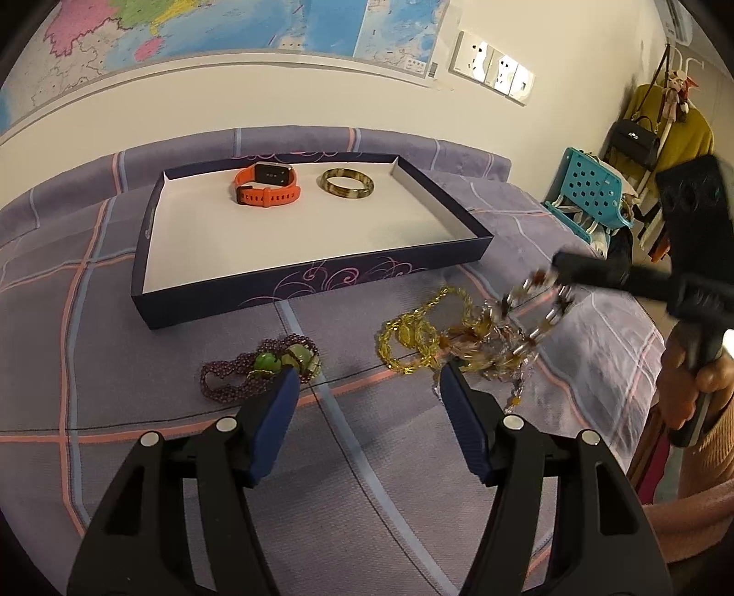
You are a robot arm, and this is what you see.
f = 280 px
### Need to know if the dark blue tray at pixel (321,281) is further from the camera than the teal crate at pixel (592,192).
no

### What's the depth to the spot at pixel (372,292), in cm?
Approximately 20.8 cm.

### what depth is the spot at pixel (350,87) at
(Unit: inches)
About 12.9 in.

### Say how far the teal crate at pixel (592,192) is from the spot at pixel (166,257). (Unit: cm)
101.2 cm or so.

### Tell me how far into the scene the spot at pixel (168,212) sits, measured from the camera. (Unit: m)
Roughly 0.214 m from the viewpoint.

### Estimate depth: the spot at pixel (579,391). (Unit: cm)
18.0 cm or so.

